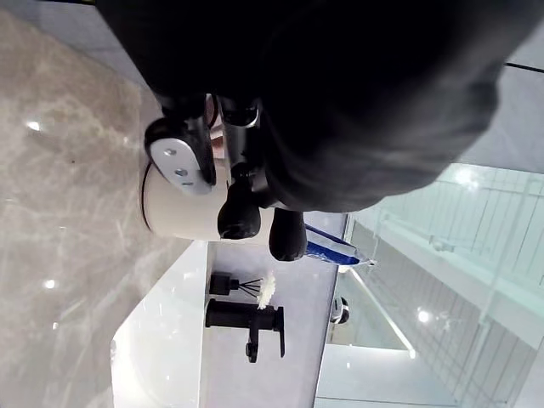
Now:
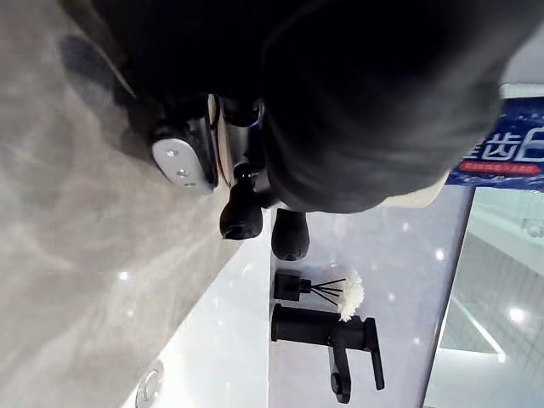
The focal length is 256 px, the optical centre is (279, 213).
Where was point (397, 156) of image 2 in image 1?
on the gripper
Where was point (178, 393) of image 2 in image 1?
[128, 368]
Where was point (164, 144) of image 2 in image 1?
moved
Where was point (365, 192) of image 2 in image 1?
on the gripper
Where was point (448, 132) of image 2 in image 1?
on the gripper
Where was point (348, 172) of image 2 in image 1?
on the gripper
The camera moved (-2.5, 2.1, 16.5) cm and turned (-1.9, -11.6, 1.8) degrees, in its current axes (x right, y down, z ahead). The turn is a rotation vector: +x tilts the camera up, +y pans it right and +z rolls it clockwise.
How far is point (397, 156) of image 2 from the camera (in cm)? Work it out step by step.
Match in image 1: it moves with the camera, so can't triangulate
Estimated depth ≈ 5.8 cm
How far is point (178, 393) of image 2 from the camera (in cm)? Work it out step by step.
Match in image 1: (128, 368)
Lens distortion: small
Corrected for the turn = (128, 368) rotated by (1.9, 11.6, -1.8) degrees = (197, 347)
Parallax in y = 347 − 393 = -46 px
Pixels from centre = 347 − 213 = 134 px
Depth = (focal length × move down − pixels from centre × move ahead) ÷ parallax = (256 × 2.1 − 134 × 16.5) ÷ (-46) = (537.6 − 2211) ÷ (-46) = -1673.4 ÷ (-46) = 36.4 cm
